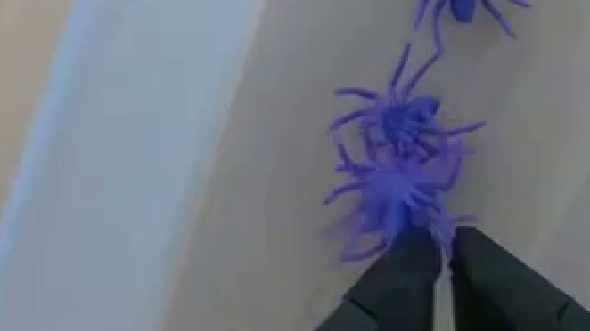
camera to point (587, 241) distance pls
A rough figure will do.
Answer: around 0.13 m
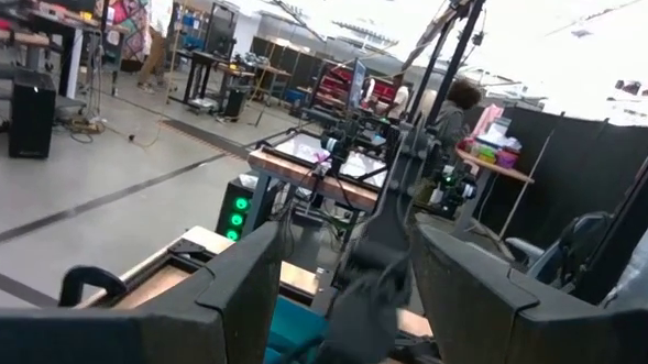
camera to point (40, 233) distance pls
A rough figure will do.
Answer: around 1.95 m
